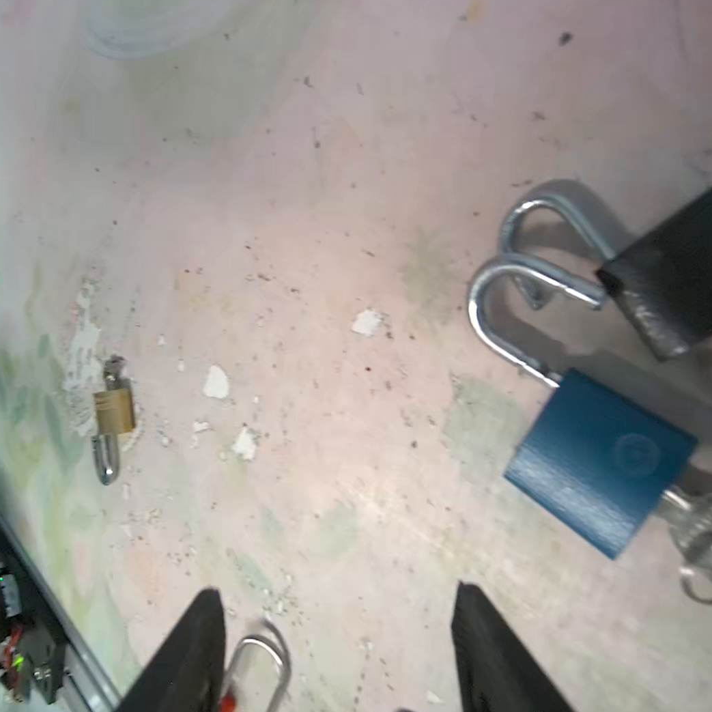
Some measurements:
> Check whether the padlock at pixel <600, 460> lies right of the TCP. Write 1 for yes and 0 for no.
1
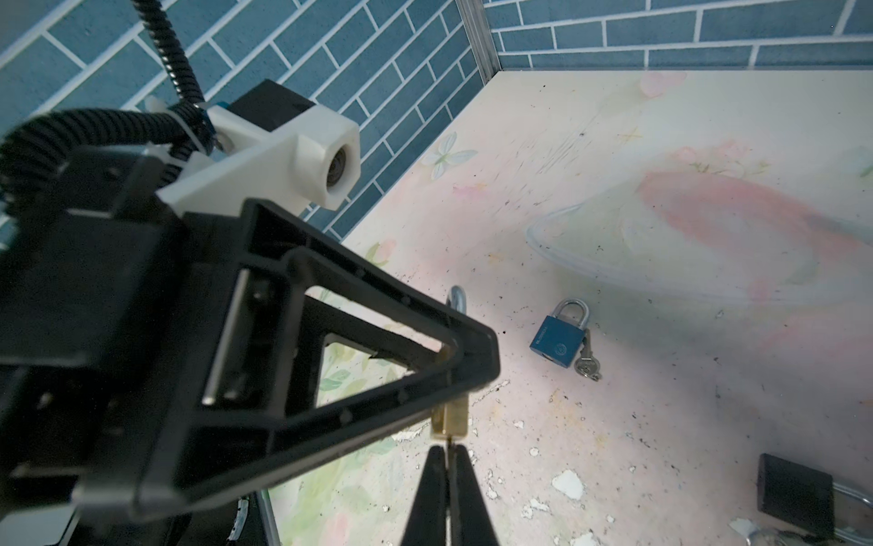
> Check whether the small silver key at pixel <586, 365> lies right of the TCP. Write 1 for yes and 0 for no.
1
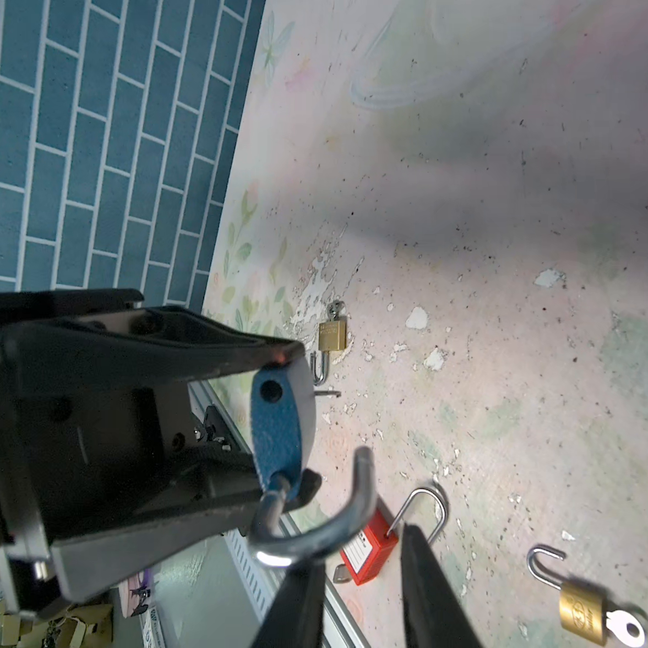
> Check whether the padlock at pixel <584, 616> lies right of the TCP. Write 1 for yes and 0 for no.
1
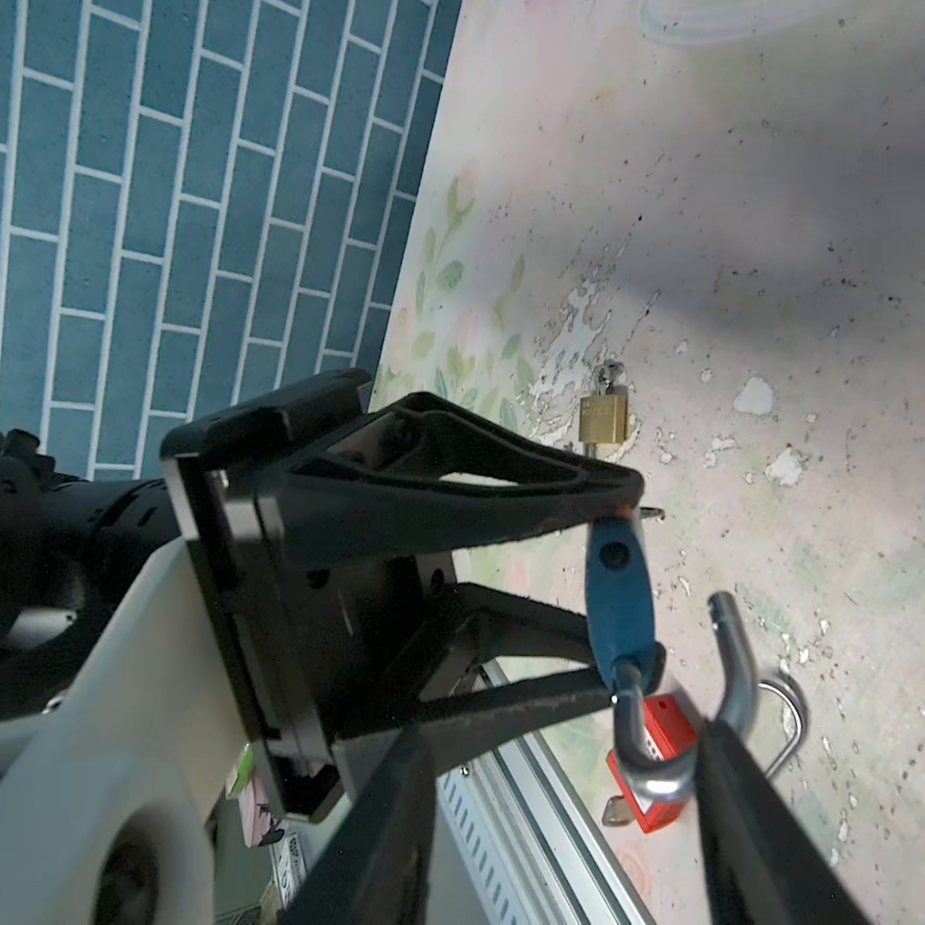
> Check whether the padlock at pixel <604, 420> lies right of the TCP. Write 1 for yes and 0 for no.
1
